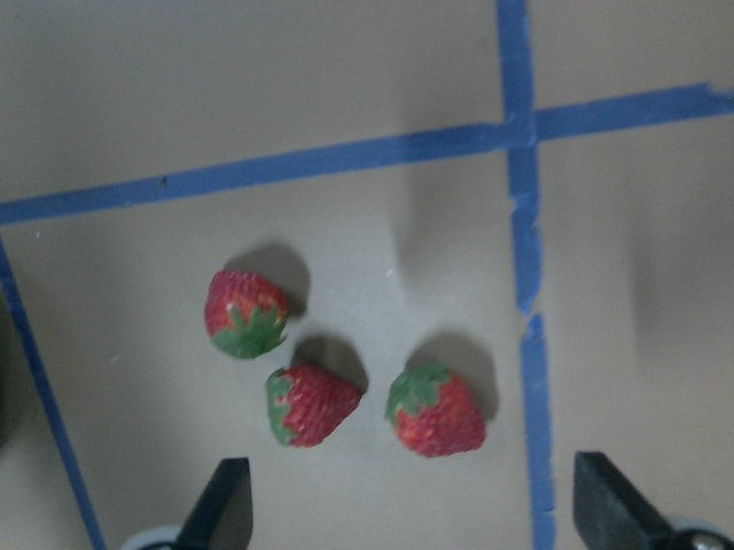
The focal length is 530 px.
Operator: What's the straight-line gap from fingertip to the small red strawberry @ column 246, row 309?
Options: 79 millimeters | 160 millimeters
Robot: 79 millimeters
